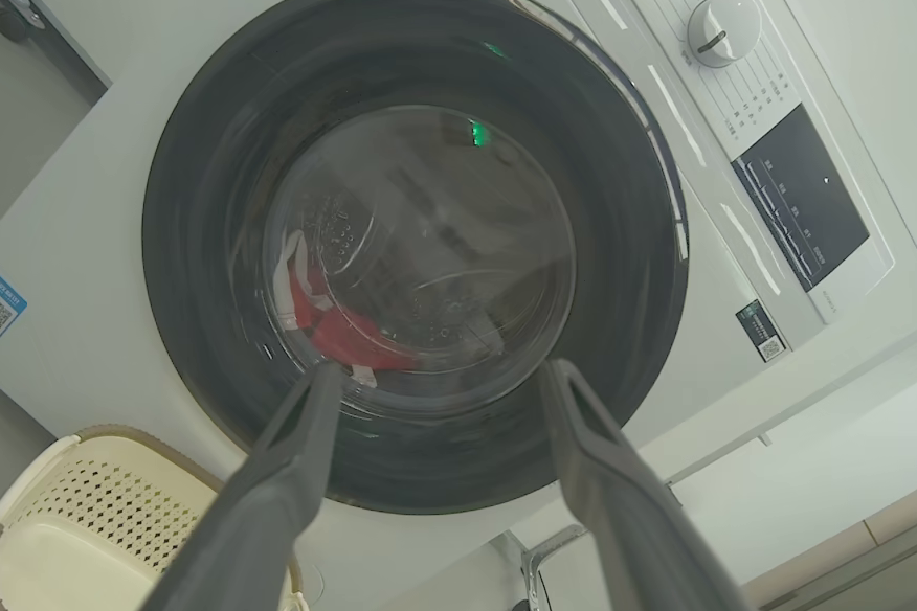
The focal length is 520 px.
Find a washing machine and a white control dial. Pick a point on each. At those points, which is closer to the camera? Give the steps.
Washing machine: pixel (454, 161), depth: about 38.7 cm
White control dial: pixel (724, 20), depth: about 32.0 cm
Compare the depths: 32.0 < 38.7
Closer to the camera: white control dial
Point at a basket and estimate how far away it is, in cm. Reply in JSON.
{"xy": [96, 514], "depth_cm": 42.4}
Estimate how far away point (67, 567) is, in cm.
43.1
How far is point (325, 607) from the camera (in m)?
0.500
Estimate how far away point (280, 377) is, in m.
0.421
